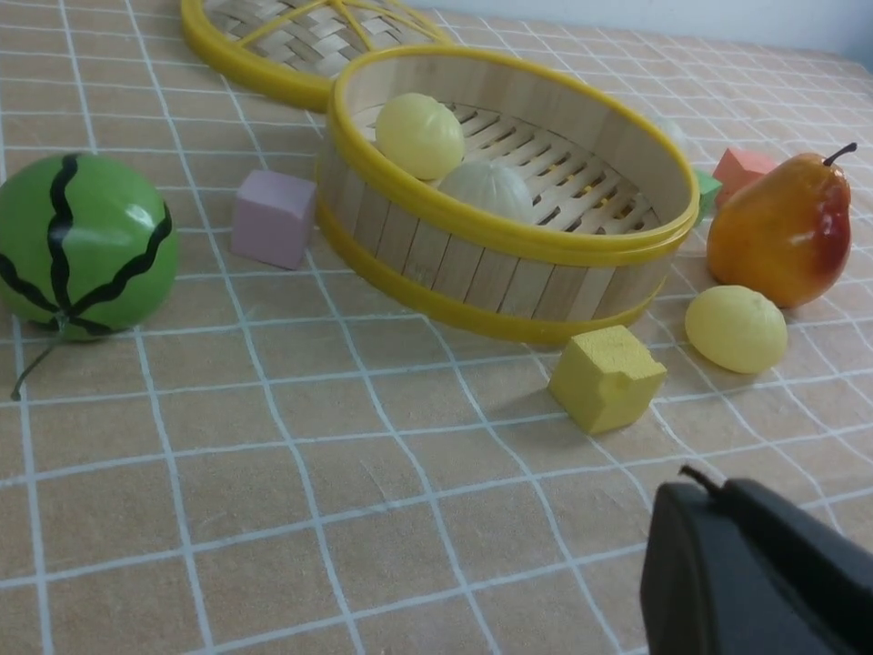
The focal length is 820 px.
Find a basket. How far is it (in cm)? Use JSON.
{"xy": [549, 280], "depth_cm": 40.8}
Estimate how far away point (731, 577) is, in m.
0.092
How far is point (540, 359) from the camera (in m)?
0.427
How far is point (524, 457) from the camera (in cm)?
37.0
